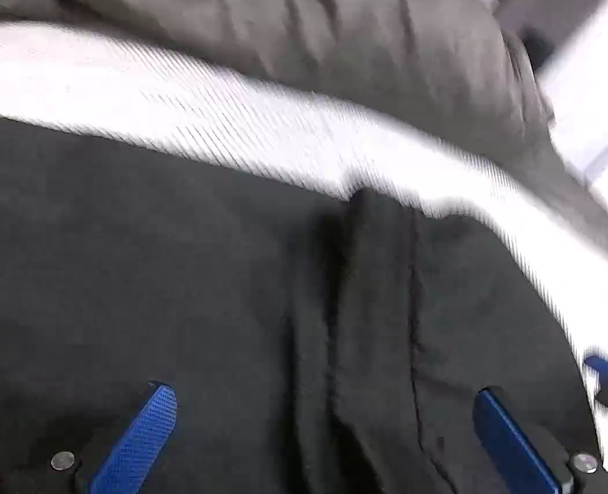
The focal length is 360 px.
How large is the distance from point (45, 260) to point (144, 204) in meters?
0.07

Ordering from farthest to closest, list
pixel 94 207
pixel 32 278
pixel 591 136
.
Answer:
pixel 591 136, pixel 94 207, pixel 32 278

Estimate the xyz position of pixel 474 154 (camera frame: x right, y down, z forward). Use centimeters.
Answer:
(30.1, -17.3, 57.1)

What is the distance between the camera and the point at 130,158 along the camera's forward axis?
221mm

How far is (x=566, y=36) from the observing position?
6.209 ft

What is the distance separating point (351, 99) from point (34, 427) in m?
0.52

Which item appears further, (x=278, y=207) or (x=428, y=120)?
(x=428, y=120)

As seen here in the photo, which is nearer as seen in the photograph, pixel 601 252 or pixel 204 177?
pixel 204 177

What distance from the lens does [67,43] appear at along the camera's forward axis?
0.33m

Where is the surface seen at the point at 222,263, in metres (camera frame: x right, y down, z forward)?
(-0.045, 0.009, 0.193)

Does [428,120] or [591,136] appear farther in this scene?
[591,136]

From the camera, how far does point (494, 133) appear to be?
1.749ft

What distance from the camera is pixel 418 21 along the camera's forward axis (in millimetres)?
421

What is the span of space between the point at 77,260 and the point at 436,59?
0.51m

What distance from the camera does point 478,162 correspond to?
58.5cm

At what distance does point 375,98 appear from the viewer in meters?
0.49

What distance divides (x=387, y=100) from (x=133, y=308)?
1.526 feet

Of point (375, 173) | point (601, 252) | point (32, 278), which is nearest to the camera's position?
point (32, 278)

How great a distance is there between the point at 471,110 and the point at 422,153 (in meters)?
0.12

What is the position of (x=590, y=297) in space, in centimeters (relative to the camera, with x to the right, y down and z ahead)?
(48.1, 6.8, 45.0)

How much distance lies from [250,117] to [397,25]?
10.29 inches

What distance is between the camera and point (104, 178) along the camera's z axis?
0.20 m

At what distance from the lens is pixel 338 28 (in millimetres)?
428
